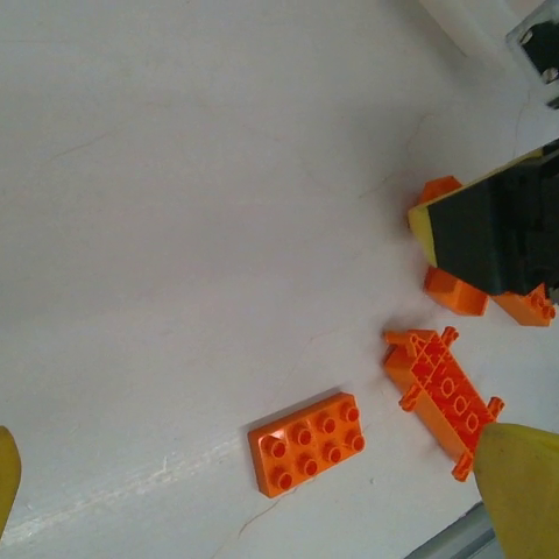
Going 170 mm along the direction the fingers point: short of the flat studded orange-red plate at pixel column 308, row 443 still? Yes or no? no
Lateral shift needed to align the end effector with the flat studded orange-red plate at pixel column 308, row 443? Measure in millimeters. It comes to 32 mm right.
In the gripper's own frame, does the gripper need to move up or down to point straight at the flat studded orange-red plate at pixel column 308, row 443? Go down.
